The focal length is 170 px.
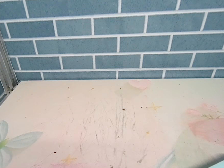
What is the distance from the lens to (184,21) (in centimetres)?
44.2

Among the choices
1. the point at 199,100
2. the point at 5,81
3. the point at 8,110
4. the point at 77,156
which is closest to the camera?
the point at 77,156

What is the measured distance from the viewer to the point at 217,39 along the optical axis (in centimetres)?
46.1

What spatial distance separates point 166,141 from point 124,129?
0.232ft

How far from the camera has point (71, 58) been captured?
47.8 cm

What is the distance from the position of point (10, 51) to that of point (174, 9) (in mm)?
421

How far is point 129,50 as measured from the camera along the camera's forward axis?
47.1cm

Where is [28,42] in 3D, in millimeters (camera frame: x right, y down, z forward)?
(-225, -100, 458)

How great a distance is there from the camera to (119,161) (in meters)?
0.241

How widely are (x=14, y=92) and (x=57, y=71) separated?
5.18 inches

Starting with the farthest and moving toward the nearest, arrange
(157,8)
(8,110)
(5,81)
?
1. (5,81)
2. (157,8)
3. (8,110)

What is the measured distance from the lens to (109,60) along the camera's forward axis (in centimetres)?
48.2

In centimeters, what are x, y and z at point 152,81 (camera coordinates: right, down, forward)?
(9.7, -0.1, 44.6)

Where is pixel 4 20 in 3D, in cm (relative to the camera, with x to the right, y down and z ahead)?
(-27.2, -14.5, 43.4)

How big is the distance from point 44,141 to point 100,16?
0.297 meters

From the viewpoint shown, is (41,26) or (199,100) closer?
(199,100)

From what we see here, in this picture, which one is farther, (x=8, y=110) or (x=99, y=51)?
(x=99, y=51)

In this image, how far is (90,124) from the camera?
310mm

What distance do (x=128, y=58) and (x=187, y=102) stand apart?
18.4cm

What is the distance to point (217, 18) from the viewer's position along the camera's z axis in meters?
0.440

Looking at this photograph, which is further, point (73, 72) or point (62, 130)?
point (73, 72)

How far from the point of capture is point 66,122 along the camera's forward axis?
0.313 metres

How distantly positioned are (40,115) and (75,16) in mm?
237
